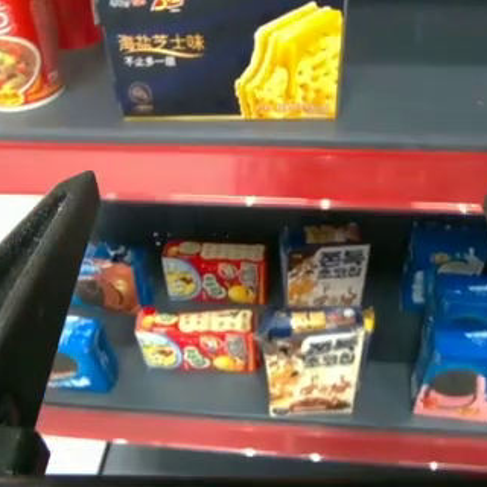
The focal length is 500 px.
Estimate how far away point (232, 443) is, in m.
0.637
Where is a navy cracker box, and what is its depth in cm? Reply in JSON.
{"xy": [224, 25], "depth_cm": 32.2}
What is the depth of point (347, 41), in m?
0.469
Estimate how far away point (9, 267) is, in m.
0.095
